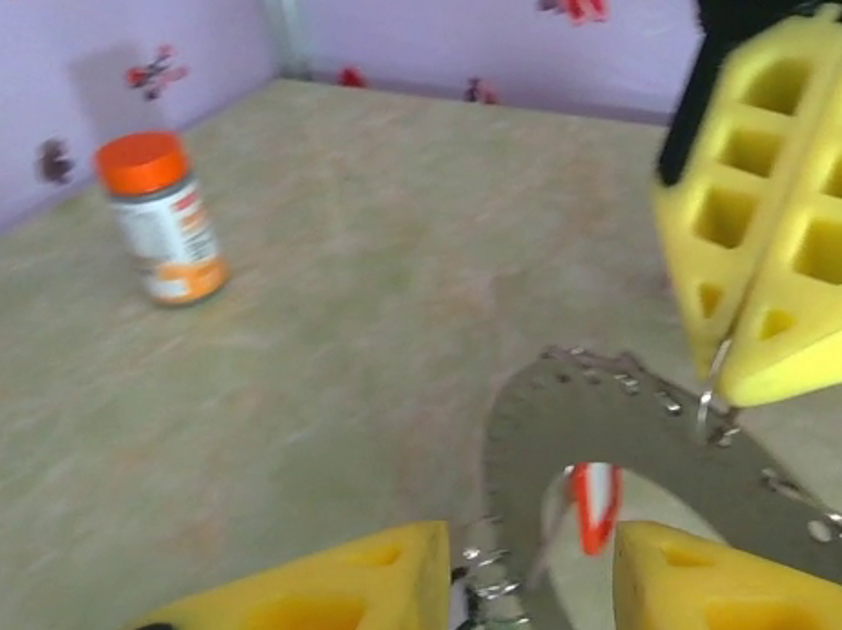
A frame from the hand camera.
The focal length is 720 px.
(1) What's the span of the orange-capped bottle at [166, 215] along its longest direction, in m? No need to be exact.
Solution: 0.12 m
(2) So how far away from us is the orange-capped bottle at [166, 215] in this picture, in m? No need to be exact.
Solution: 0.45 m
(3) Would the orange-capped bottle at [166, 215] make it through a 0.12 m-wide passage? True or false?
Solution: true
